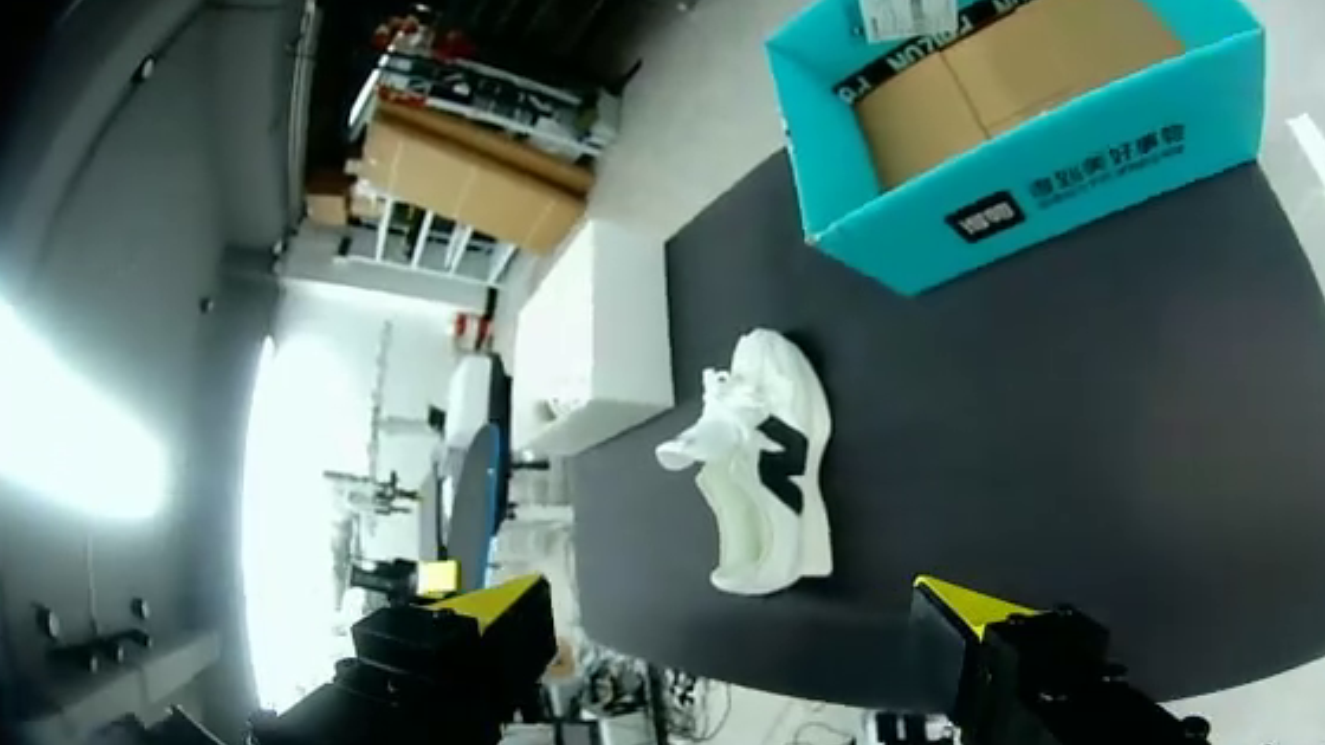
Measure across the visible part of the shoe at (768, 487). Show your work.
Actual size ≈ 24.7 cm
Edge pixels: (717, 370), (808, 579)
Size in pixels = sqrt((808 - 717)^2 + (579 - 370)^2) = 228 px
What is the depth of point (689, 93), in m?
2.375
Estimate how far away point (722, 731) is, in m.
1.660
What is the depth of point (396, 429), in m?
3.629
